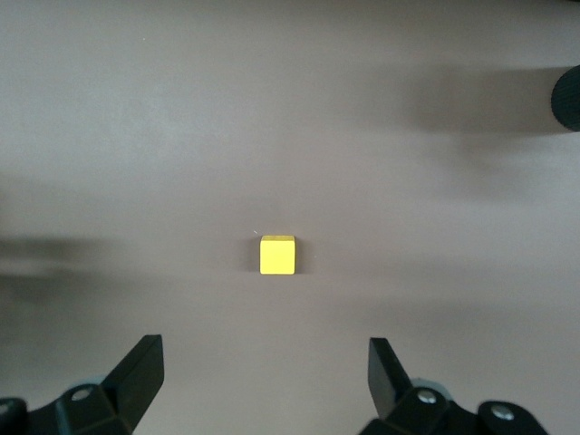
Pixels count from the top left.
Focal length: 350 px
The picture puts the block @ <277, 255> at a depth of 0.507 m.
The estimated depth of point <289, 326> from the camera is 0.572 m.
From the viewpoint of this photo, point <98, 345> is 0.584 m away.
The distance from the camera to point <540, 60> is 0.512 m.
